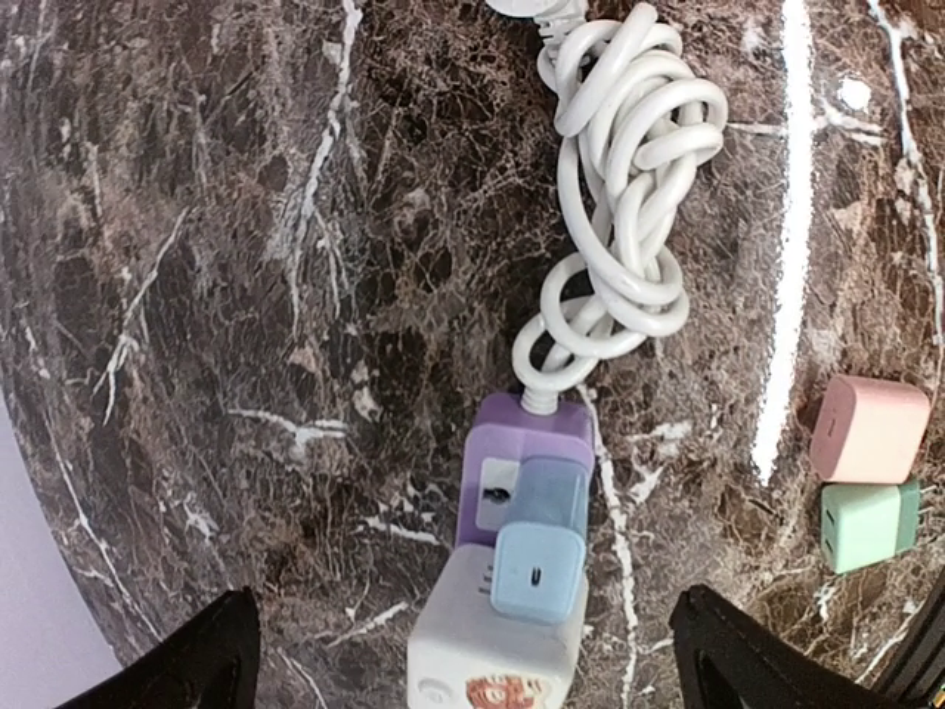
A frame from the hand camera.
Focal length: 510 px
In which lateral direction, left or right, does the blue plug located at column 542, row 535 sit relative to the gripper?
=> right
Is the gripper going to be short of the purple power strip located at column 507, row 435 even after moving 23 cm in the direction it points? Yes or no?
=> no
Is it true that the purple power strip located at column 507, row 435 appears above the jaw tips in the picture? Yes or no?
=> yes
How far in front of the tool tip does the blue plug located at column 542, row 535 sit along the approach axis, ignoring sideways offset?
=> 2 in
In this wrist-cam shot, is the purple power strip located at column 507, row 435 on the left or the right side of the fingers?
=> right
